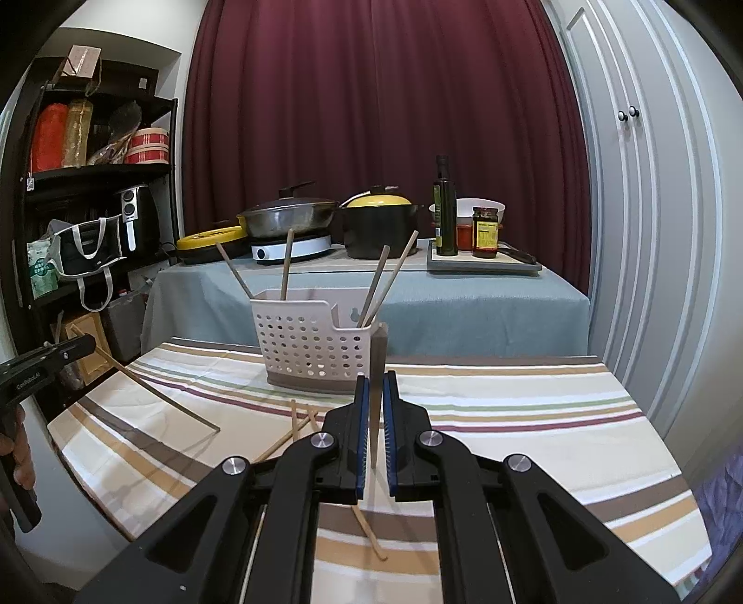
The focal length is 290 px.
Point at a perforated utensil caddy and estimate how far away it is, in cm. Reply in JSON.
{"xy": [310, 340], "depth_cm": 39.0}
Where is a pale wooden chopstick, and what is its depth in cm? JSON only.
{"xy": [362, 319], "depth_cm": 40.1}
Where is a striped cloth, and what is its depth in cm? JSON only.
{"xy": [597, 418], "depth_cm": 28.2}
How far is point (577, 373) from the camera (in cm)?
39.0
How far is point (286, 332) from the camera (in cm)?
39.6
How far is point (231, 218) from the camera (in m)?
1.16
